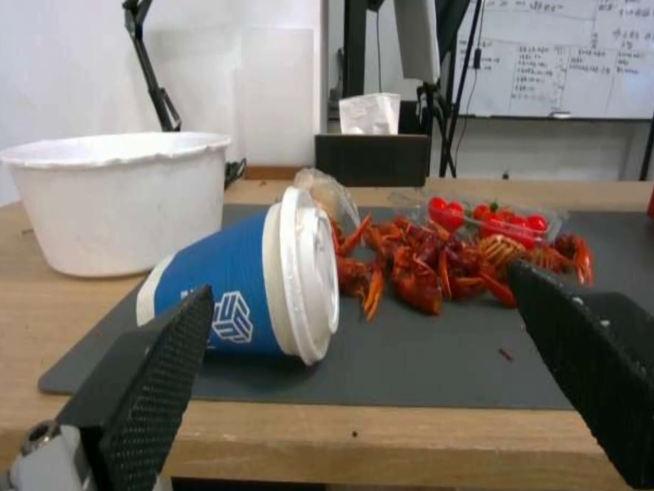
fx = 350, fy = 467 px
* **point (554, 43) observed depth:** 2.311 metres.
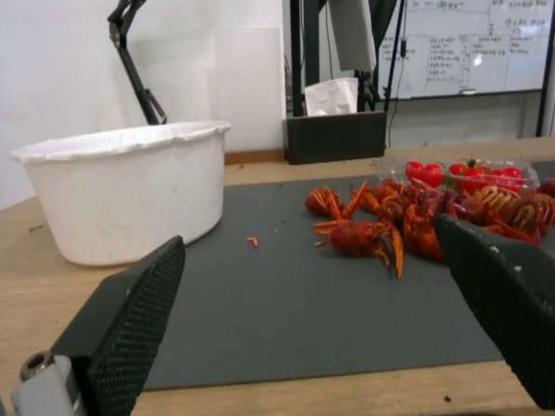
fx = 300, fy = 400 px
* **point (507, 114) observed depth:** 2.728 metres.
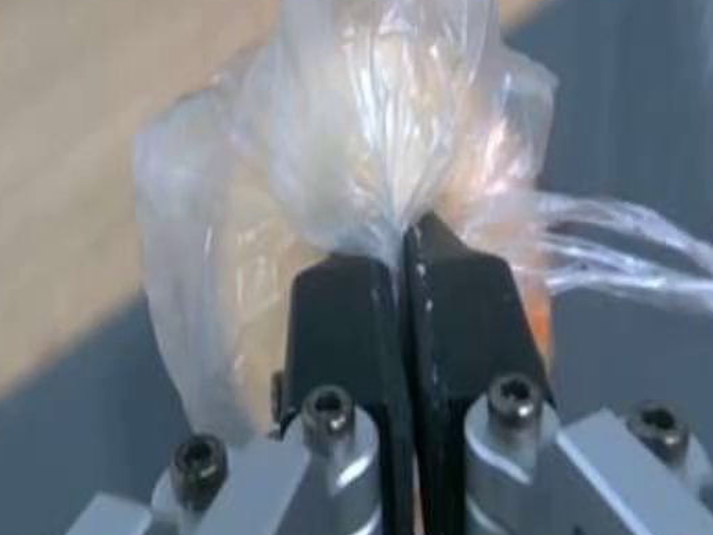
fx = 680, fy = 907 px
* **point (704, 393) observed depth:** 0.179 metres.
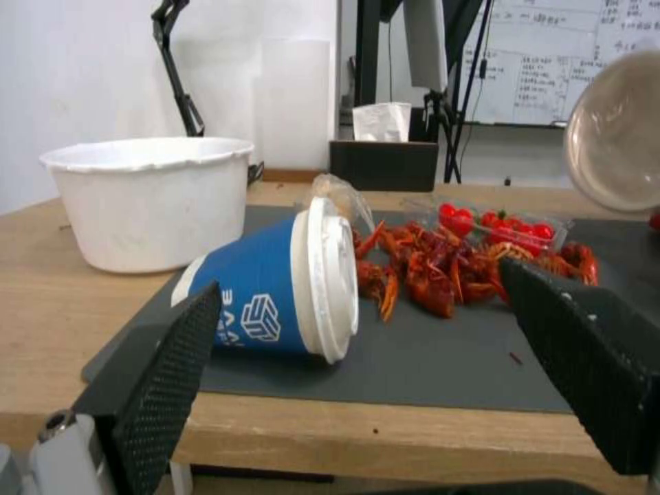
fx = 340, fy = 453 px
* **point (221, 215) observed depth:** 0.382 metres.
